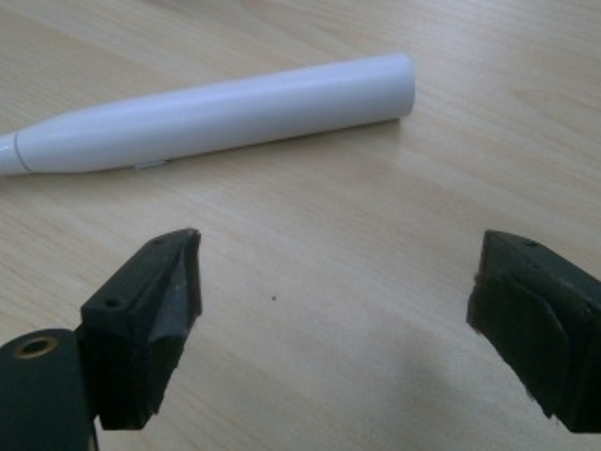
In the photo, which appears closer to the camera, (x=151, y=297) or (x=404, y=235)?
(x=151, y=297)

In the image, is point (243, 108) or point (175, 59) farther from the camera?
point (175, 59)

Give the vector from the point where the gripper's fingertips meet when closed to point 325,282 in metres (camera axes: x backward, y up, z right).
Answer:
(-0.028, -0.013, 0.000)

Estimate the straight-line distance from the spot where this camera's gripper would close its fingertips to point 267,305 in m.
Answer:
0.037

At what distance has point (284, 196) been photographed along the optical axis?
0.517 feet

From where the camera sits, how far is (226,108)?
153mm

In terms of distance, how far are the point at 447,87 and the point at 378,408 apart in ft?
0.457

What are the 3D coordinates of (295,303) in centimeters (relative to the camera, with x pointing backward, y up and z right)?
(-13.7, -2.6, -0.2)

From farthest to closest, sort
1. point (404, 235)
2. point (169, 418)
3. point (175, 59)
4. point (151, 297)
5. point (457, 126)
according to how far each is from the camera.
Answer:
1. point (175, 59)
2. point (457, 126)
3. point (404, 235)
4. point (169, 418)
5. point (151, 297)

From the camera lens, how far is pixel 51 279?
14.3cm

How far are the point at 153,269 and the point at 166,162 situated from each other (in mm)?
100

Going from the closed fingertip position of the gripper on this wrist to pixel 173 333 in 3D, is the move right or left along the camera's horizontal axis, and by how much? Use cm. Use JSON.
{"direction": "left", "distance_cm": 3.3}

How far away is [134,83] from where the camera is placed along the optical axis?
188 mm

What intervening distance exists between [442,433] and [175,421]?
3.08 inches

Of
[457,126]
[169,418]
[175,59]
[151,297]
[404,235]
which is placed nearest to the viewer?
[151,297]

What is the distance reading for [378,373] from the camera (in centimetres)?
12.6

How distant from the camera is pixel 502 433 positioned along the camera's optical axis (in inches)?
4.63

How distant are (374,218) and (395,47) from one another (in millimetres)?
96

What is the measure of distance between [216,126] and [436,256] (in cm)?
9.4

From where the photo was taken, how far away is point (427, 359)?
0.419 ft

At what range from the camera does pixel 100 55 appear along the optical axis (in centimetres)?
19.8

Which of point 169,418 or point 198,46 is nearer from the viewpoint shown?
point 169,418

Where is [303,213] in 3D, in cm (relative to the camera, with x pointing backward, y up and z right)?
(-15.4, 0.5, 0.1)

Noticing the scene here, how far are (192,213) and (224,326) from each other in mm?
46

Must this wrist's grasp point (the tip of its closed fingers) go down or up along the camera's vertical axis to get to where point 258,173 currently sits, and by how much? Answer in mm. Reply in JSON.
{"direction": "up", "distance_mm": 27}

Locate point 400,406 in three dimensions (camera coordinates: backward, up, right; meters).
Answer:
(-0.122, -0.054, 0.030)

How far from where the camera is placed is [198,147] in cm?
15.8
